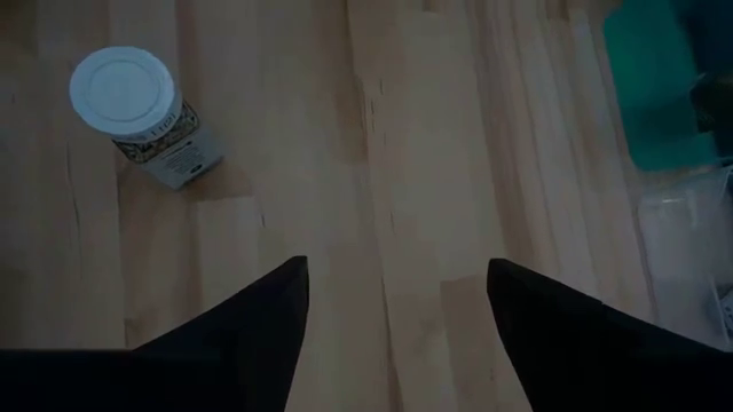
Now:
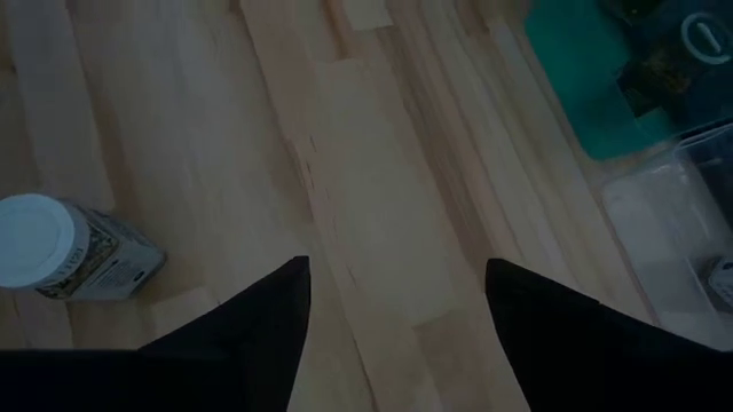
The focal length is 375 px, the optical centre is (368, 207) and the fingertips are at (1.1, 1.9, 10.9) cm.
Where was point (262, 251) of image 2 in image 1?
[313, 177]
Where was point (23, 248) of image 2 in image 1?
[123, 99]
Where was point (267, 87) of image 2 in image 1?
[348, 19]
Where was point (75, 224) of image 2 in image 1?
[174, 89]
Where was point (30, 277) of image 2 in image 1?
[121, 127]
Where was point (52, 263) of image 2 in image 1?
[148, 120]
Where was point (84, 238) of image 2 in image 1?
[178, 106]
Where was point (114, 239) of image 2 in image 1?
[196, 119]
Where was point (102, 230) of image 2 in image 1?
[188, 106]
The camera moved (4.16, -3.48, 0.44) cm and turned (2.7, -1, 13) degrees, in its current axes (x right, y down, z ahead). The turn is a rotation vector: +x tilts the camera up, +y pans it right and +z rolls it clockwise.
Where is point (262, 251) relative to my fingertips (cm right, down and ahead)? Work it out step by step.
In image 1: (313, 177)
Lens distortion: small
Corrected for the turn = (313, 177) rotated by (-2.7, 1, -13) degrees = (316, 207)
Parallax in x = 316 - 262 = 54 px
Pixels from centre = 316 - 368 = -52 px
Depth = (focal length · move right - pixels from centre · move ahead) / parallax = (375 · 4.16 - (-52) · 0.44) / 54 = (1560 - (-22.88)) / 54 = 1582.88 / 54 = 29.3 cm
Right of the camera = (x - centre x) · depth / focal length = (262 - 368) · 29.3 / 375 = -8.3 cm
Down from the camera = (y - centre y) · depth / focal length = (251 - 207) · 29.3 / 375 = 3.4 cm
From the fingertips = (right, down, depth) - fingertips = (-8.3, 3.4, 29.3) - (1.1, 1.9, 10.9) = (-9.4, 1.5, 18.4) cm
Between the fingers? no
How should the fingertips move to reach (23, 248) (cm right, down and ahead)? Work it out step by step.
In image 1: (123, 99)
Lens distortion: small
Corrected for the turn = (123, 99) rotated by (-2.7, 1, -13) degrees = (119, 175)
Parallax in x = 119 - 23 = 96 px
Pixels from centre = 119 - 368 = -249 px
Depth = (focal length · move right - pixels from centre · move ahead) / parallax = (375 · 4.16 - (-249) · 0.44) / 96 = (1560 - (-109.56)) / 96 = 1669.56 / 96 = 17.4 cm
Right of the camera ≈ -16.2 cm
Down from the camera ≈ 1.9 cm
From the fingertips = (right, down, depth) - fingertips = (-16.2, 1.9, 17.4) - (1.1, 1.9, 10.9) = (-17.3, 0.0, 6.5) cm
Between the fingers? no
